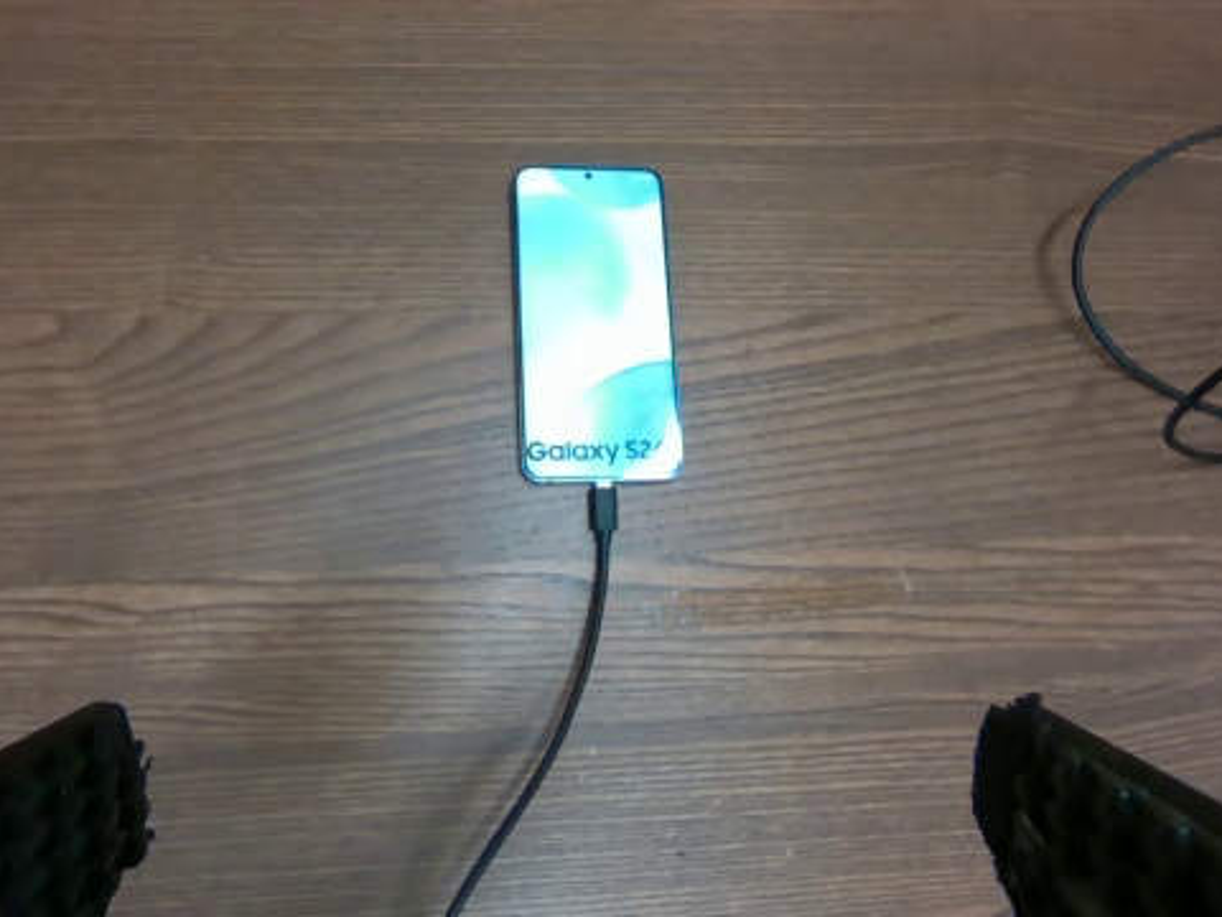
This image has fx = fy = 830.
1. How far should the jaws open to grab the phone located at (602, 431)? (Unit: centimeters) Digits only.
7.4
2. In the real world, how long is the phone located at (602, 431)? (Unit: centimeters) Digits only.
15.8
